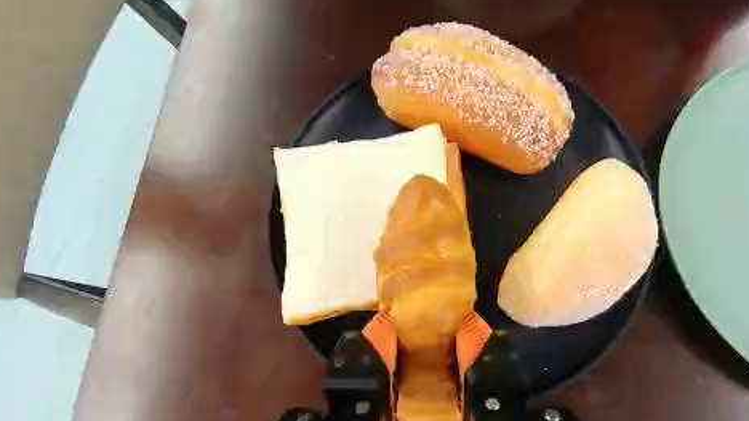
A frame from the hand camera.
If I poke the pale bun on its right side, will it slide toward the centre of the photo?
yes

If you stood in front of the camera looking at it, would the pale bun be on your right?
no

If this photo were rotated 180 degrees, which would then sit nearer the top edge, the sugared roll or the pale bun?
the pale bun

Measuring sideways from the black plate seen at (552, 360), which edge of the frame, left or right, could a ruler reach only in the longest distance?
left

